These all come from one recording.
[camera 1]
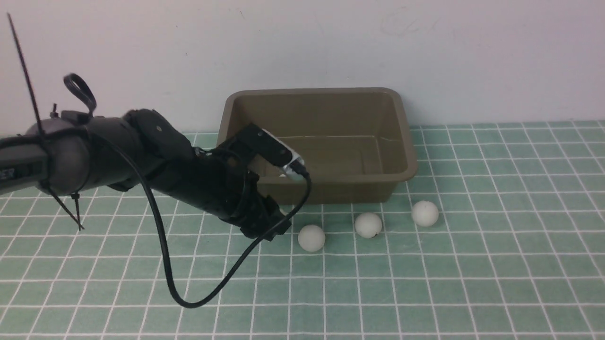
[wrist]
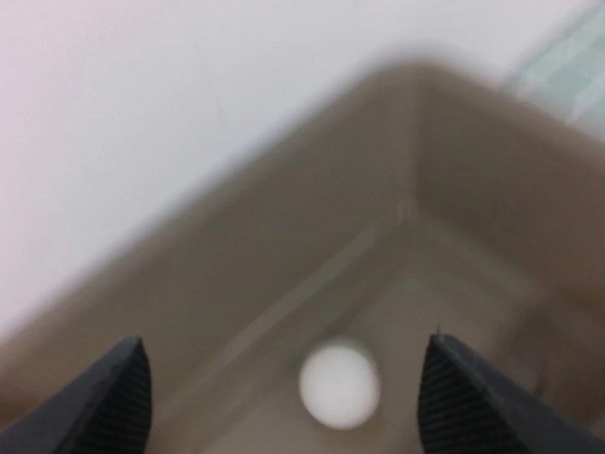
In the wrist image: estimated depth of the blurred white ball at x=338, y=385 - 11 in
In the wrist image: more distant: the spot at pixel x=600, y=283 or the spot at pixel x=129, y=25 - the spot at pixel x=600, y=283
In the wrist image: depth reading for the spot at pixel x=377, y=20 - 12 in
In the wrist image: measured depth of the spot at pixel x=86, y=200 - 10 in
